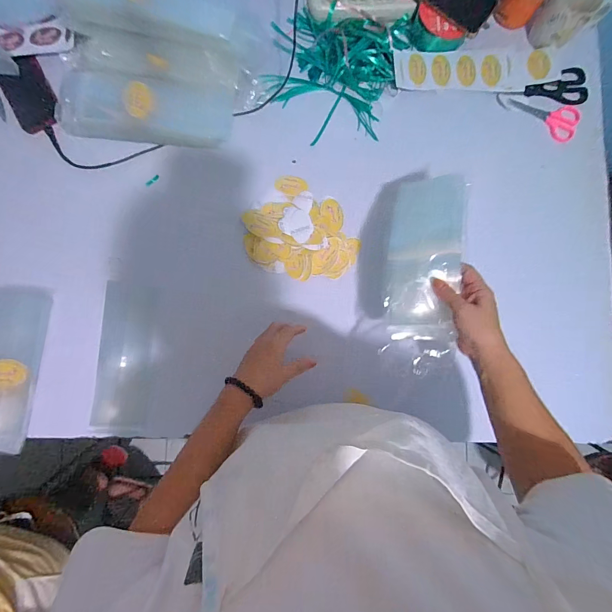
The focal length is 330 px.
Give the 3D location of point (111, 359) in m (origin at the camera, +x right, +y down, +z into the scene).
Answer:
(-0.345, 0.096, 0.579)

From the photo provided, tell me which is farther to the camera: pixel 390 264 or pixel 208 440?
pixel 390 264

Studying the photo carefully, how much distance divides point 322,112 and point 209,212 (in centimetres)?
29.5

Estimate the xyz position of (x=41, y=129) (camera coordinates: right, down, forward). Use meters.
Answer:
(-0.497, -0.332, 0.614)

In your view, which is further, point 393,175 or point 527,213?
point 527,213

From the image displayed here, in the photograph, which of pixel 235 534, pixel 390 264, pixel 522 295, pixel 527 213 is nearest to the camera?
pixel 235 534

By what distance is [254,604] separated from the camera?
7.63 inches

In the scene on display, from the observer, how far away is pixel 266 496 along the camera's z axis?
260 millimetres

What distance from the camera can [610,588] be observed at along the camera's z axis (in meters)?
0.181

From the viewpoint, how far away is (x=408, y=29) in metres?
0.652

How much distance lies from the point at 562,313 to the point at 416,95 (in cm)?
57.4

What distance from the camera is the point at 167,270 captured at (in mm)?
605

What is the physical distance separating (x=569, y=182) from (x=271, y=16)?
0.688m

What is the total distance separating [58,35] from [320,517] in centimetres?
91.1

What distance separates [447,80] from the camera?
2.157ft

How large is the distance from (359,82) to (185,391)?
682mm

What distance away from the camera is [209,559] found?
0.715 ft

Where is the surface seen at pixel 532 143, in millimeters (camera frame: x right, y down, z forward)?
(462, -332, 668)

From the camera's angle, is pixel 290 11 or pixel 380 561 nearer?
pixel 380 561

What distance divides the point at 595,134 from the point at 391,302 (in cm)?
57.5

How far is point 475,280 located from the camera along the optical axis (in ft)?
1.501

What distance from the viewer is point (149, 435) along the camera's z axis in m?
0.560

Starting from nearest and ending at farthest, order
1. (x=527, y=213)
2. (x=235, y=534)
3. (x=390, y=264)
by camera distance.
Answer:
(x=235, y=534) → (x=390, y=264) → (x=527, y=213)
